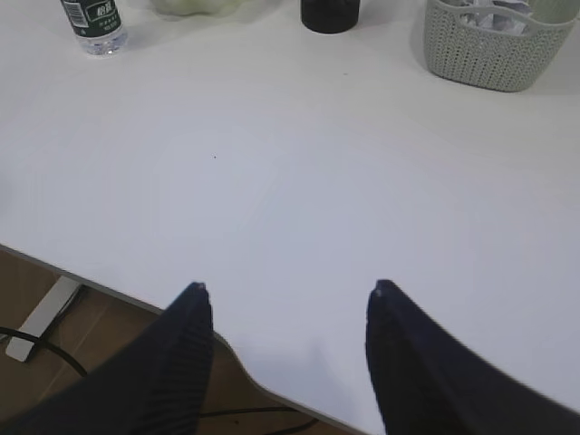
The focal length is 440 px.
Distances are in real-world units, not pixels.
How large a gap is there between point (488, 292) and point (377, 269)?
0.087 meters

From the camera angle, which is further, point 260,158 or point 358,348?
point 260,158

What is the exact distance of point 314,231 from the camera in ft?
1.296

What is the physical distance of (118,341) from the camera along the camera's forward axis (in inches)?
44.00

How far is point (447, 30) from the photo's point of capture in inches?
18.71

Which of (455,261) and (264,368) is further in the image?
(455,261)

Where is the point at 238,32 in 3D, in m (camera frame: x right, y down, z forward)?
(-0.071, -0.227, 0.605)

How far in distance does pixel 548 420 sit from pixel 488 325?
30.4 centimetres

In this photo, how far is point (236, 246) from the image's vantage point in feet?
1.273

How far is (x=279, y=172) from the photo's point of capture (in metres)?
0.440

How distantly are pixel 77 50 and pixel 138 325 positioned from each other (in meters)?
0.767

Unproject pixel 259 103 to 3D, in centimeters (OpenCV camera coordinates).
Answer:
(-3.6, -11.0, 50.9)

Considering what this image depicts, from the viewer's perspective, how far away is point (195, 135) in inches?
18.82

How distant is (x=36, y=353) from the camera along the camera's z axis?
112.5 centimetres

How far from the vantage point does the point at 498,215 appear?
1.313ft

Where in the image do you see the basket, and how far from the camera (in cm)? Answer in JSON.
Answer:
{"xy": [495, 50], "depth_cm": 46.8}

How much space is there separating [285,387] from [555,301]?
21.8cm

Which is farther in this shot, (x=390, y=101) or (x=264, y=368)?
(x=390, y=101)
